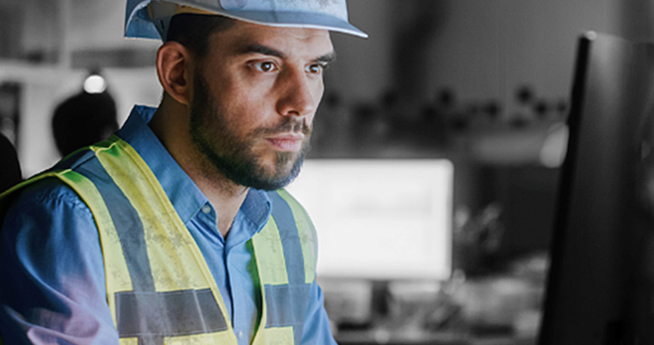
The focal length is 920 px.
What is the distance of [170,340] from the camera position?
999 mm

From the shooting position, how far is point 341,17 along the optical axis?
41.4 inches

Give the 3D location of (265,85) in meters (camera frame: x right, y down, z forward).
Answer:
(-0.07, -0.10, 1.05)

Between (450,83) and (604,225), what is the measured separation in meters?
2.46

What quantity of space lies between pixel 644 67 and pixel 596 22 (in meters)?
2.40

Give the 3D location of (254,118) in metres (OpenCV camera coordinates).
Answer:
(-0.08, -0.06, 1.06)

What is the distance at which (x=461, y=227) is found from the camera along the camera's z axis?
121 inches

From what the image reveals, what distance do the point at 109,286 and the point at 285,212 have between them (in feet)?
1.09

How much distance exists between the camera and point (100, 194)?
3.21ft

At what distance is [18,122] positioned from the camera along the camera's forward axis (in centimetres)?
283

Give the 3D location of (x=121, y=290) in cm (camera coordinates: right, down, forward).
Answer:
(-21, 12, 96)

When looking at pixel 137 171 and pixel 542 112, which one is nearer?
pixel 137 171

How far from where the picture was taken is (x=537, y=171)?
3124 mm

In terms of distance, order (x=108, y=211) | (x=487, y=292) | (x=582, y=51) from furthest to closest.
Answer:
(x=487, y=292) → (x=108, y=211) → (x=582, y=51)

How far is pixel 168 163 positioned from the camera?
1.07 metres

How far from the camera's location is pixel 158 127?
110 cm

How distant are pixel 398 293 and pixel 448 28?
102cm

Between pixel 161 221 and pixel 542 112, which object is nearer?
pixel 161 221

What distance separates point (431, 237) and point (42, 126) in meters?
1.23

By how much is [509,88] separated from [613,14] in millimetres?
430

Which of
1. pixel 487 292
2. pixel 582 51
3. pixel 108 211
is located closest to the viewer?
pixel 582 51

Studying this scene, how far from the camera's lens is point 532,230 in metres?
3.09

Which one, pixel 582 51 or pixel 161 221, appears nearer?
pixel 582 51
